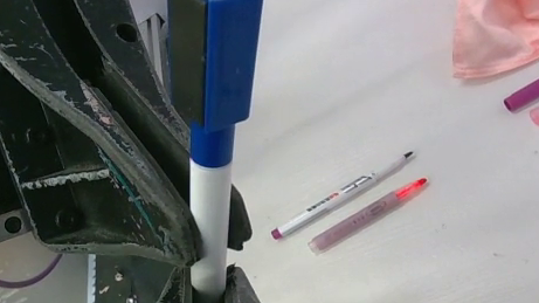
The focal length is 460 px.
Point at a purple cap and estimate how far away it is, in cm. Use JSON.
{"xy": [536, 89], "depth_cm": 33.6}
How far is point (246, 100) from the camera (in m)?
0.084
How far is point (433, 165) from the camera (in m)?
0.362
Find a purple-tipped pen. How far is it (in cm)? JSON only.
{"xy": [340, 194], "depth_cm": 39.0}
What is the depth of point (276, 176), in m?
0.445
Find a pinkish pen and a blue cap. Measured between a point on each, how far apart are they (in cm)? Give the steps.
Pinkish pen: at (370, 211), depth ≈ 36.7 cm
Blue cap: at (215, 50), depth ≈ 7.4 cm
Difference across the image ≈ 12.5 cm
Depth difference = 36.7 - 7.4 = 29.3 cm
Total distance = √(difference across the image² + depth difference²) = √(12.5² + 29.3²) = 31.9 cm
